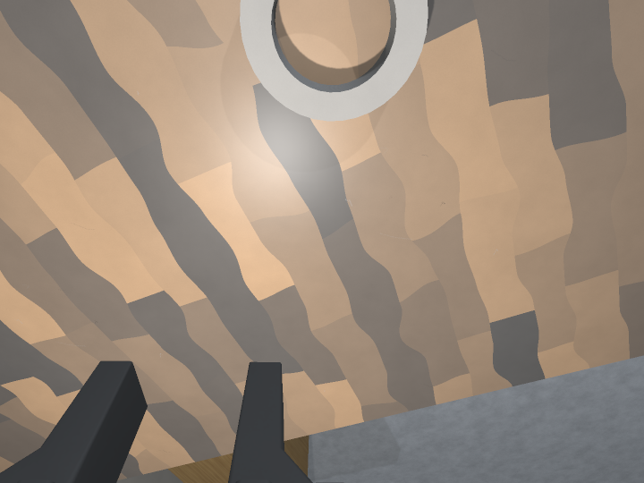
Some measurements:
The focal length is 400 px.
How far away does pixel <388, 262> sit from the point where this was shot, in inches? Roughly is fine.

14 in

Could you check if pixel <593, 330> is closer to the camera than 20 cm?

no

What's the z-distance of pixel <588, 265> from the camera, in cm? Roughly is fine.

36 cm

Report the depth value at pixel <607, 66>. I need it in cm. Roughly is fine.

27 cm

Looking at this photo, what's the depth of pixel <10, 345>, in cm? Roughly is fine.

42 cm

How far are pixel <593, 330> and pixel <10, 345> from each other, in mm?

613 mm

